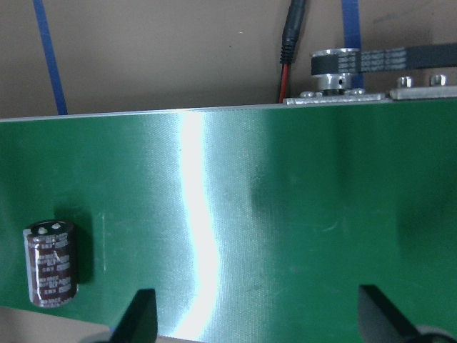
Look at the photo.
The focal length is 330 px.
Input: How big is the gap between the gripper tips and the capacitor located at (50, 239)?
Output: Distance from the fingertips to the capacitor located at (50, 239): 0.139 metres.
